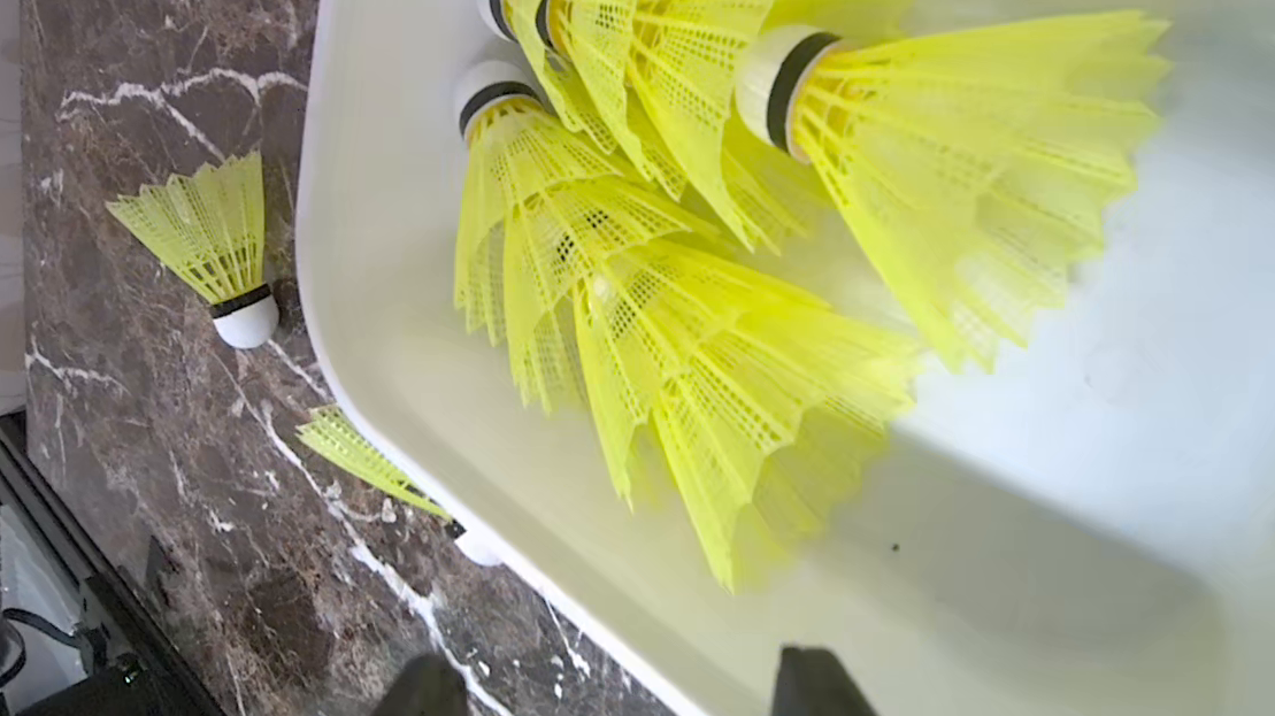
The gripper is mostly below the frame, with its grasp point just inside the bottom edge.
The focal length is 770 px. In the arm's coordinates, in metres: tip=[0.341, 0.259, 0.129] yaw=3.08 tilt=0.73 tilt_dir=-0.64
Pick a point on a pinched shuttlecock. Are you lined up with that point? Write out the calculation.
Pinched shuttlecock: at (198, 218)
Spot straight below the gripper: (916, 439)
Gap right in the picture ≈ -0.286 m
Gap up in the picture ≈ 0.042 m
Picture right, in the arm's axes = (cos(yaw), sin(yaw)) = (cos(3.08), sin(3.08)) = (-0.998, 0.062)
Picture up, in the arm's axes = (-sin(yaw), cos(yaw)) = (-0.062, -0.998)
Move = gap right * picture right + gap up * picture up = -0.286 * (-0.998, 0.062) + 0.042 * (-0.062, -0.998) = (0.283, -0.060) m
Goal = tip + move = (0.341, 0.259) + (0.283, -0.060) = (0.624, 0.199) m
Length of the move = sqrt(0.283^2 + (-0.060)^2) = 0.289 m
Lined up (within 0.02 m)? 0.289 >= 0.02, so no
